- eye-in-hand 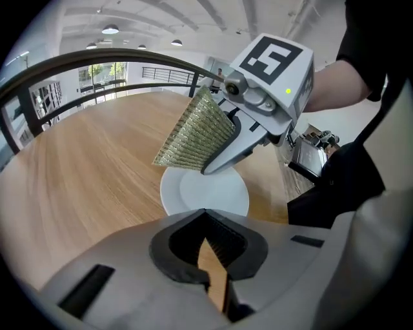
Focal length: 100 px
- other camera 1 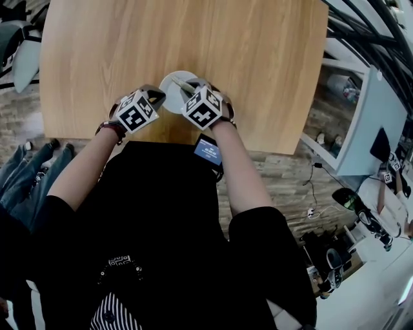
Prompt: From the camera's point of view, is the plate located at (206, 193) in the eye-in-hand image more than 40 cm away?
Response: No.

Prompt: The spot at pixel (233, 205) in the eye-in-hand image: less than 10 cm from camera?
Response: No.

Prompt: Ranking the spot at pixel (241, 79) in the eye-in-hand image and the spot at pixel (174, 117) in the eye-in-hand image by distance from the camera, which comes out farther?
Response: spot at pixel (174, 117) in the eye-in-hand image

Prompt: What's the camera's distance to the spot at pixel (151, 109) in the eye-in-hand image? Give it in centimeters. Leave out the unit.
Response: 35.2

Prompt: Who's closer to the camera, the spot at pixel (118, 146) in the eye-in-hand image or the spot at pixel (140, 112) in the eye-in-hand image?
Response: spot at pixel (118, 146) in the eye-in-hand image

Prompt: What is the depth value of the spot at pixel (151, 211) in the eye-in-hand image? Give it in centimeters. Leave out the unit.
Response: 13.8

